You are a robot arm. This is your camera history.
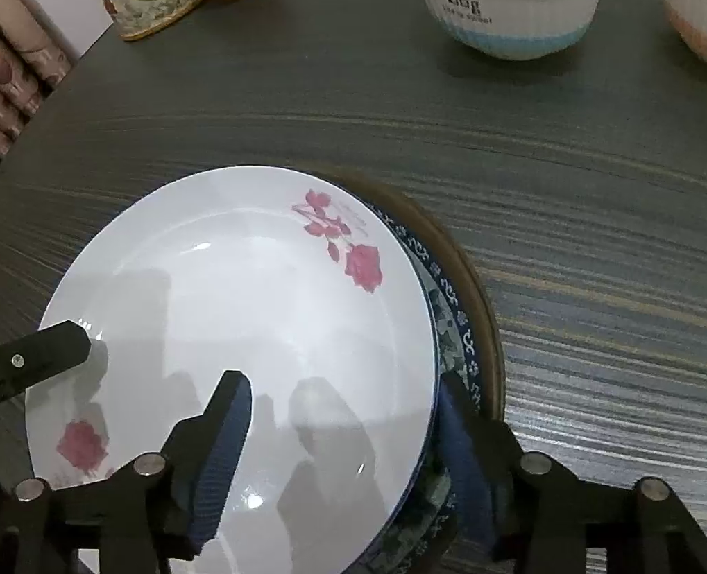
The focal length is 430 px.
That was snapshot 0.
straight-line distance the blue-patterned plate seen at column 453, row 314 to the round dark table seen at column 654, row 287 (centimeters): 8.8
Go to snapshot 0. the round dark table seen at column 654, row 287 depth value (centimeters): 13.8
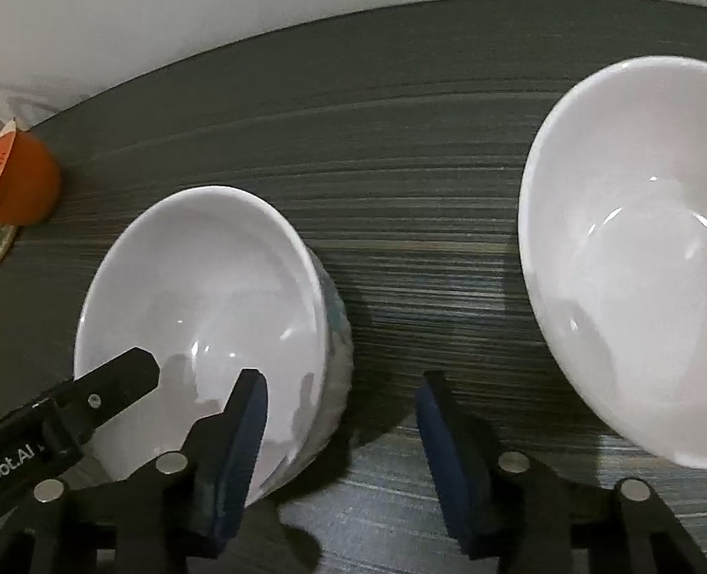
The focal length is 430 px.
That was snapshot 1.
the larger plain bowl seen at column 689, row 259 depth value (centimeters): 11.4
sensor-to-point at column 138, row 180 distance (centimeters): 24.2
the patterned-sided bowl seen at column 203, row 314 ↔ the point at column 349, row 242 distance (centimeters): 6.6
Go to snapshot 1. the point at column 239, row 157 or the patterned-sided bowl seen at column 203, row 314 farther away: point at column 239, row 157
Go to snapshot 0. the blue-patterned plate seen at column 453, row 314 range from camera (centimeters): 13.1
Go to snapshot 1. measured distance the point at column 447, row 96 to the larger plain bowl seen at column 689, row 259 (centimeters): 12.4
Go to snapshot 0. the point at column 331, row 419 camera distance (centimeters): 13.8
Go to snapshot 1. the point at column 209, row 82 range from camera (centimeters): 24.4
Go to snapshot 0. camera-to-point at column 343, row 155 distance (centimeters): 20.0
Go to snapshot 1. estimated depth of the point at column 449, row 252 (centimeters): 15.7
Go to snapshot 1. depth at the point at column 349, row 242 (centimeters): 17.3
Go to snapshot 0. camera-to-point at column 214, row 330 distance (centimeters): 16.0
